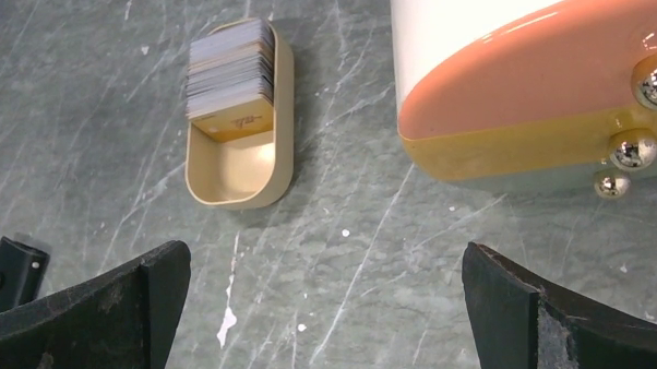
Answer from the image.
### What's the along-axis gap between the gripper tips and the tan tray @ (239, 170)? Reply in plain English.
The tan tray is 254 mm ahead.

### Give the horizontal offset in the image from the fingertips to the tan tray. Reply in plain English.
Approximately 102 mm to the left.

